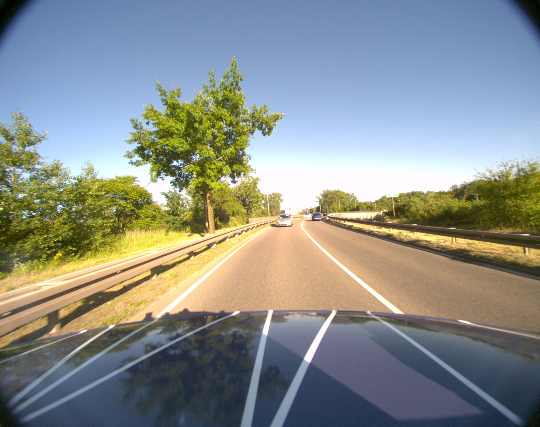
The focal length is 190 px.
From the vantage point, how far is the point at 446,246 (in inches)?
279

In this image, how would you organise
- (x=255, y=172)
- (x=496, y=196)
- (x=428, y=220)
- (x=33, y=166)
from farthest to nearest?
(x=255, y=172), (x=428, y=220), (x=496, y=196), (x=33, y=166)

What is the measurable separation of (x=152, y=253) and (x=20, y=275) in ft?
12.8

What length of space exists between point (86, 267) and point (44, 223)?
2774mm

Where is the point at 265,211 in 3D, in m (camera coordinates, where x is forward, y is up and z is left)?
(40.26, 0.98, 1.25)

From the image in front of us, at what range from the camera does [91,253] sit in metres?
9.80

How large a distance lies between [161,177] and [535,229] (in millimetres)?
17585

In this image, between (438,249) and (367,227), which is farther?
(367,227)

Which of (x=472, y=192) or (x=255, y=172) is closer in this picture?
(x=472, y=192)

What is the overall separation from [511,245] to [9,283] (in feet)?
48.0

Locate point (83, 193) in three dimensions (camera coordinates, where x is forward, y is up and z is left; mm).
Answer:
(10215, 1190, 10090)

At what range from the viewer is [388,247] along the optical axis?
8330 mm

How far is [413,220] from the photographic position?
13387 mm

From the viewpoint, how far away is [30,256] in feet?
22.0

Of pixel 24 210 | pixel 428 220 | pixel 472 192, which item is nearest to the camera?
pixel 24 210

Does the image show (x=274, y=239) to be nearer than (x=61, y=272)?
No

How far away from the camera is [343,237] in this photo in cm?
1152

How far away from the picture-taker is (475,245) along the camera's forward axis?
5.75m

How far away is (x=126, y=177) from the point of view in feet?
52.8

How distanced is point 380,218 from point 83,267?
68.4 ft

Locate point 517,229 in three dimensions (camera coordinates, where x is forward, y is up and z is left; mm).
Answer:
(8135, -613, -10556)

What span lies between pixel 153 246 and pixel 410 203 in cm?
1918

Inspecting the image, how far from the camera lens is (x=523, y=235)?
7685 mm
